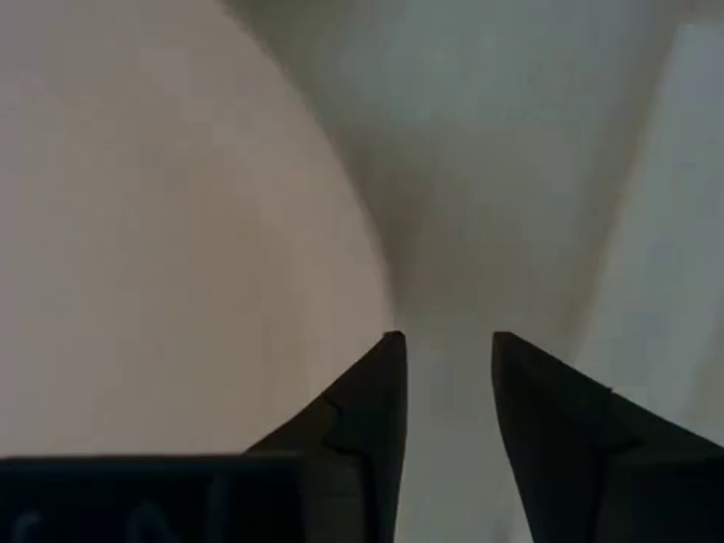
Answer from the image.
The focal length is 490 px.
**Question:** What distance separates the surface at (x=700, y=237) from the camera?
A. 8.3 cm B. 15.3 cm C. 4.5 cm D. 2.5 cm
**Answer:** B.

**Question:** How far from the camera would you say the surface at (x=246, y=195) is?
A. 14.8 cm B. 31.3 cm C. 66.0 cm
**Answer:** A.

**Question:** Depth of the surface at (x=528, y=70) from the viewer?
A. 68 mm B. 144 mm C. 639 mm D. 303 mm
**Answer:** B.

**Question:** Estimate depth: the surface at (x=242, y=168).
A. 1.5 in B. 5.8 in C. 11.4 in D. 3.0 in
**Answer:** B.

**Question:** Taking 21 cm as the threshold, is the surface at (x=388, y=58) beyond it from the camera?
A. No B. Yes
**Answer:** A.

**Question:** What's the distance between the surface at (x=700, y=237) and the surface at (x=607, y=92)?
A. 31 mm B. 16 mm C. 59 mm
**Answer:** C.

